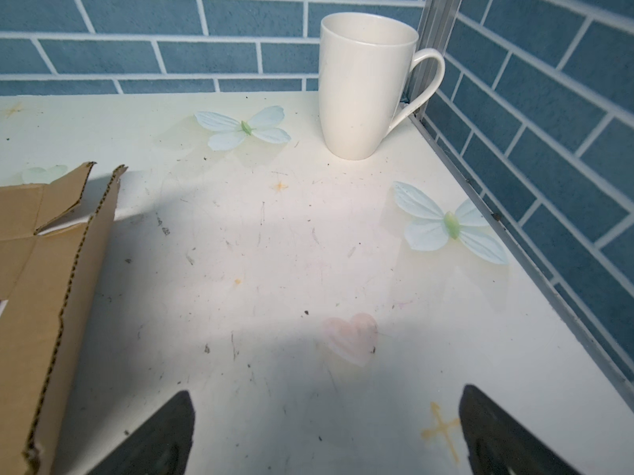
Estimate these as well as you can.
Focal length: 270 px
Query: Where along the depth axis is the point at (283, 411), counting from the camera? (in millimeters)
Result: 145 millimeters.
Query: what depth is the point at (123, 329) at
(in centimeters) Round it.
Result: 17 centimeters.
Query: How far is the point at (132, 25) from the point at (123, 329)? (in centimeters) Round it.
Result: 35 centimeters.
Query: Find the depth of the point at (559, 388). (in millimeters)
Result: 165 millimeters.
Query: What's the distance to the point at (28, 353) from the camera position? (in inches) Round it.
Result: 6 inches.
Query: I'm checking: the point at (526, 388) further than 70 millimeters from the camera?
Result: Yes.
